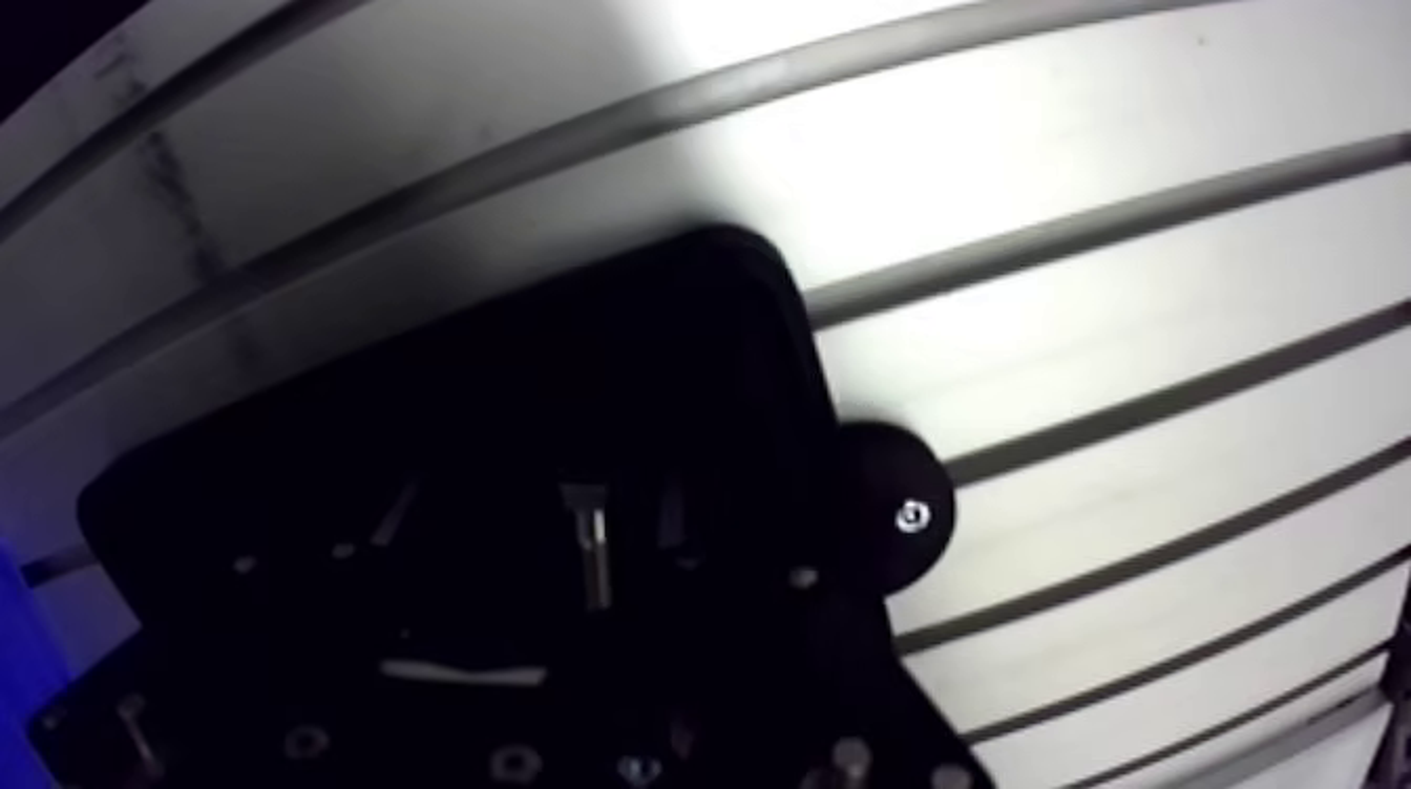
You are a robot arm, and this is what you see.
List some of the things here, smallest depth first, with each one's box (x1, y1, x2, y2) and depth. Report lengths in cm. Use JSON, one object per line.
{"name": "silver metal screw", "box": [283, 724, 332, 762], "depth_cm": 8.1}
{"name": "silver metal screw", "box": [115, 695, 164, 781], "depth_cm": 8.6}
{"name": "silver metal screw", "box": [561, 485, 611, 611], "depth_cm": 16.6}
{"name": "black round part", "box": [838, 422, 955, 596], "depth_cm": 17.7}
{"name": "silver metal screw", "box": [894, 499, 932, 533], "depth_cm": 17.9}

